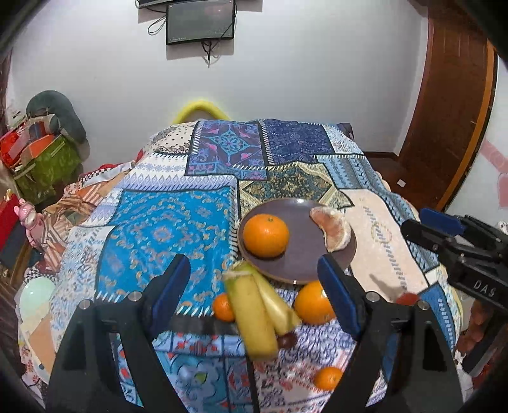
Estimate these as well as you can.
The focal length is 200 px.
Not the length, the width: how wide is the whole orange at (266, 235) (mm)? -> roughly 66 mm
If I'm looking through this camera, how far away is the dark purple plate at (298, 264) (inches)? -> 10.8 in, roughly.
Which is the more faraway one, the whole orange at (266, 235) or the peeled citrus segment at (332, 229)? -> Probably the peeled citrus segment.
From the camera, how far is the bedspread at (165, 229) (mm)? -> 299 mm, roughly.
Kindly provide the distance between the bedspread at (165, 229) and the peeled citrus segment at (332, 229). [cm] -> Just about 27.7 cm.
